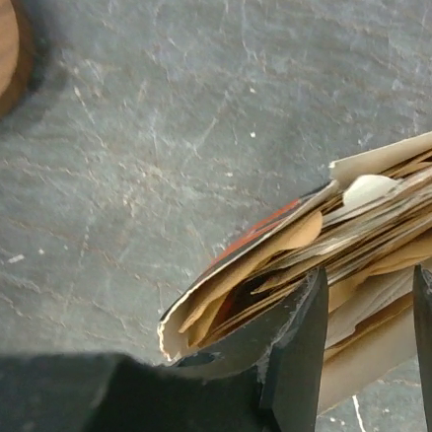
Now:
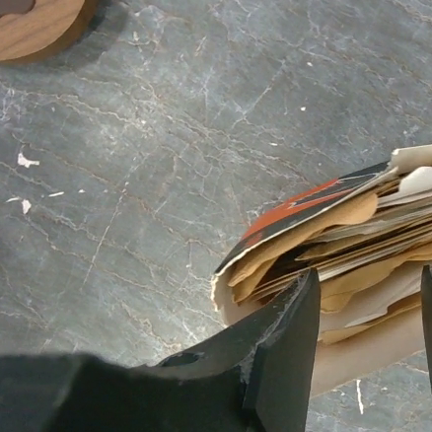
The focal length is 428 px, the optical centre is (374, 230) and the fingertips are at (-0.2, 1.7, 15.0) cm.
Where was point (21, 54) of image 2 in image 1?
out of view
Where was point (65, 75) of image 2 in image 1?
[12, 139]
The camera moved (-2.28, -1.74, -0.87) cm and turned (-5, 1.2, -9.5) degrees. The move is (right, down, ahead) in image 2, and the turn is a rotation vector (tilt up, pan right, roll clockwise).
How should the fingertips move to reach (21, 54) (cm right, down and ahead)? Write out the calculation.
Match in image 1: out of view, so can't triangulate
Depth by eye ≈ 20.2 cm
Right of the camera ≈ -16.9 cm
Down from the camera ≈ -8.4 cm
Offset = (right, down, depth) − fingertips = (-16.9, -8.4, 20.2) − (-0.2, 1.7, 15.0) = (-16.7, -10.1, 5.2) cm
Between the fingers? no
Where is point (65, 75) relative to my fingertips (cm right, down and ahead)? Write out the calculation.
Match in image 1: (12, 139)
Lens distortion: small
Without the rotation = (12, 139) rotated by (5, -1.2, 9.5) degrees = (10, 34)
Parallax in x = 10 − 65 = -55 px
Pixels from centre = 10 − 374 = -364 px
Depth = (focal length × move right − pixels from centre × move ahead) ÷ parallax = (428 × (-2.28) − (-364) × (-0.87)) ÷ (-55) = (-975.84 − 316.68) ÷ (-55) = -1292.52 ÷ (-55) = 23.5 cm
Right of the camera ≈ -17.2 cm
Down from the camera ≈ -8.6 cm
Offset = (right, down, depth) − fingertips = (-17.2, -8.6, 23.5) − (-0.2, 1.7, 15.0) = (-17.0, -10.3, 8.5) cm
Between the fingers? no
